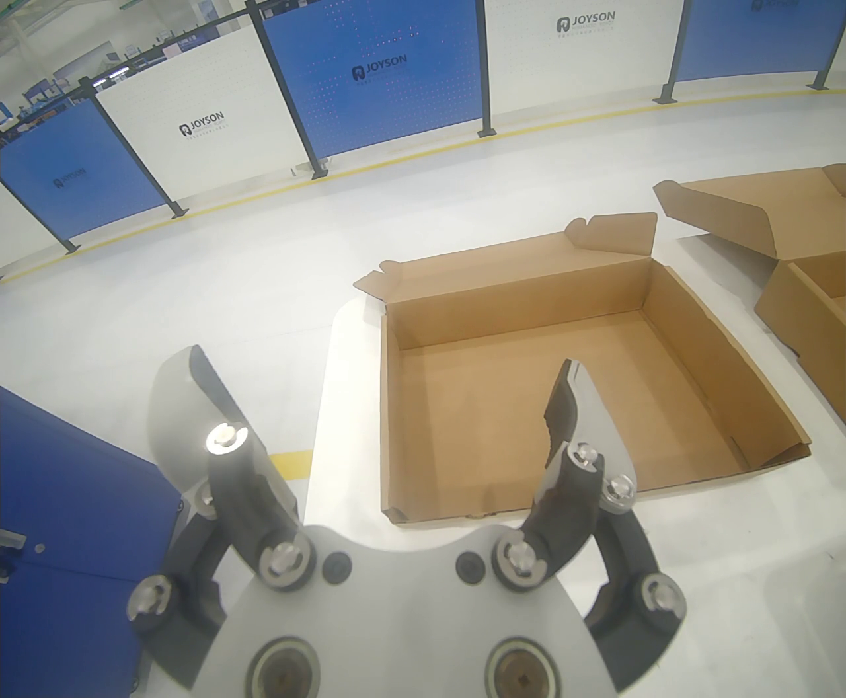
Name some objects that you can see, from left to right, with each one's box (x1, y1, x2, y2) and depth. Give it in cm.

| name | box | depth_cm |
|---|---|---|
| white barrier panel | [98, 26, 307, 200] | 256.5 |
| blue barrier panel | [265, 0, 482, 157] | 236.0 |
| open cardboard box | [355, 213, 809, 523] | 40.4 |
| white barrier panel | [486, 0, 683, 114] | 225.7 |

